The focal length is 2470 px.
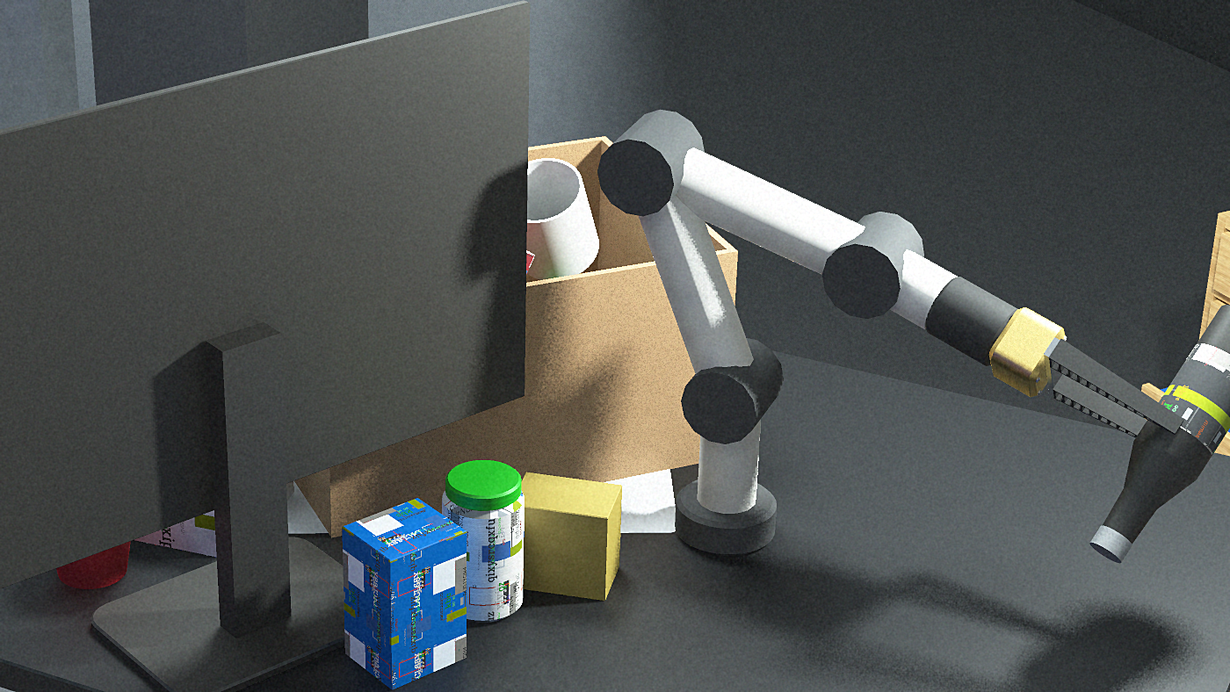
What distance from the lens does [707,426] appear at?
2.18 metres

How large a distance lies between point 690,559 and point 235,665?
0.43 metres

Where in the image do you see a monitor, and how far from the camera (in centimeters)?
[254,319], 199.0 centimeters

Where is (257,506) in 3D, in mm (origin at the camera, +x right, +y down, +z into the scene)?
(-294, 132, 2030)

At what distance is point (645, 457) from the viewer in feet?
7.70

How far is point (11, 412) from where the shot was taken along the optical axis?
186.8cm

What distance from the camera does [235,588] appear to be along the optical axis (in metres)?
2.05

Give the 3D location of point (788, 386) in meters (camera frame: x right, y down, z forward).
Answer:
(0.177, 0.042, 2.522)

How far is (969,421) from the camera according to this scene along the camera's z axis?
246.8 cm

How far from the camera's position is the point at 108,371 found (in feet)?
6.28

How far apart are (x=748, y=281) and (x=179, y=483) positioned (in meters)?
2.43

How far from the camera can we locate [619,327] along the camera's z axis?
226.9 centimetres

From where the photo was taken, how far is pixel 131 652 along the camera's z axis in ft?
6.71

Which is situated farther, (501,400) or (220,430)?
(501,400)

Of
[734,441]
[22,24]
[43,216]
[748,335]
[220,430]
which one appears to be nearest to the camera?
[43,216]

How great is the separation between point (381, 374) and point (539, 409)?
214 mm

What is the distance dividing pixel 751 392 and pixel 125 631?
572mm

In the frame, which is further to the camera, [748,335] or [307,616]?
[748,335]

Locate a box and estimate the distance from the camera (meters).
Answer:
(405, 593), 1.993 meters
